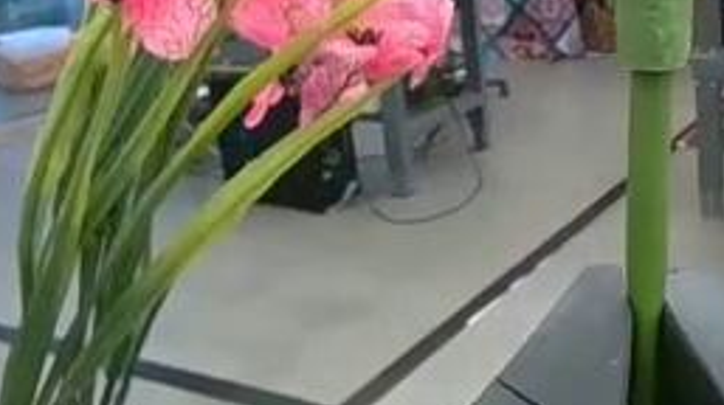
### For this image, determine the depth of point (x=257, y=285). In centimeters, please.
296.4 centimeters, roughly.

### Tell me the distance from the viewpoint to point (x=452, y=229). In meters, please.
About 3.120 meters.

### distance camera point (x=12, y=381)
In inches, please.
8.5 inches.

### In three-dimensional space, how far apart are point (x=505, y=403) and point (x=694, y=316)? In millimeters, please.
The distance is about 26 millimeters.

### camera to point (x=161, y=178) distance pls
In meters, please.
Depth: 0.210 meters.

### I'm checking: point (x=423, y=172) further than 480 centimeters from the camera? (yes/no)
no

